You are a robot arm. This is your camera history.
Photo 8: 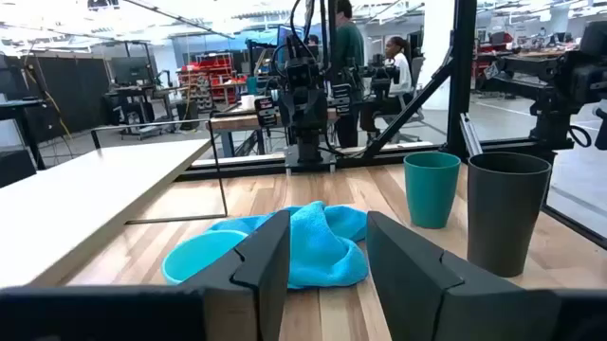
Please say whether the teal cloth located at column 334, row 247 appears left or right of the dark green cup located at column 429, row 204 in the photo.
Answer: Left.
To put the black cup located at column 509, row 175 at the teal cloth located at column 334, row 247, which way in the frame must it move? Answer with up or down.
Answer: Down.
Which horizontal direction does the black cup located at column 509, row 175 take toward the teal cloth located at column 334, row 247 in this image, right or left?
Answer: Left.
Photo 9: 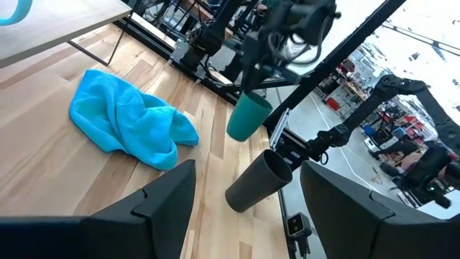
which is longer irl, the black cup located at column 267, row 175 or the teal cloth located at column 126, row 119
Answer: The teal cloth.
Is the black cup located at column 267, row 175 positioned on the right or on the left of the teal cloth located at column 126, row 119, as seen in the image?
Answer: Right.
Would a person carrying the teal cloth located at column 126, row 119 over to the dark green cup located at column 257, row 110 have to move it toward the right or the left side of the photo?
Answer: Right.
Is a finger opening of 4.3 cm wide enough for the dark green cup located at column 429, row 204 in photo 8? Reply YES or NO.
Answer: NO.
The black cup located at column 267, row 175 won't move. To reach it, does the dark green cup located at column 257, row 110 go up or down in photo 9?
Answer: Down.
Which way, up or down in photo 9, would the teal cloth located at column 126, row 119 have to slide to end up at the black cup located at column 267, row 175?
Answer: Down.
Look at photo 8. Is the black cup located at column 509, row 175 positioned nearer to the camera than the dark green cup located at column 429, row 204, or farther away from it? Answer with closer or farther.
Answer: Closer.
